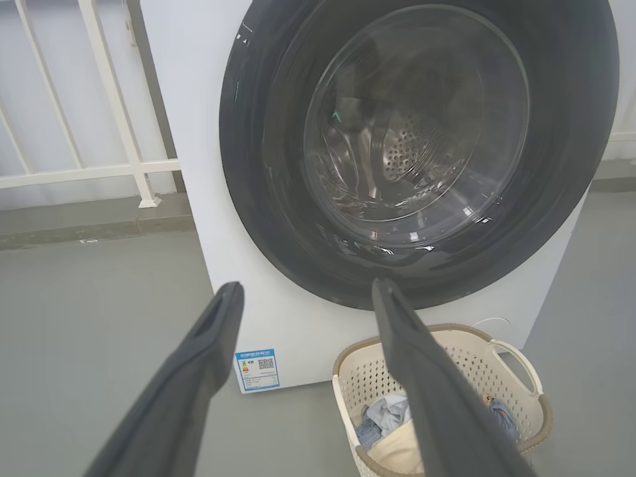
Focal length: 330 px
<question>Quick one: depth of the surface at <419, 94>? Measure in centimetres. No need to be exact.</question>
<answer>42 cm</answer>
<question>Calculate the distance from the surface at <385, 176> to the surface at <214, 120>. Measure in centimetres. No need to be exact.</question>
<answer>25 cm</answer>
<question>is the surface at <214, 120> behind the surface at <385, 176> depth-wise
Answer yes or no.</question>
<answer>no</answer>
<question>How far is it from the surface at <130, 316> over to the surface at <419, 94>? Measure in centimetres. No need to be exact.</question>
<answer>80 cm</answer>
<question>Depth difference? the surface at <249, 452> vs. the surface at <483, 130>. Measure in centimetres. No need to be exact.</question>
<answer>8 cm</answer>
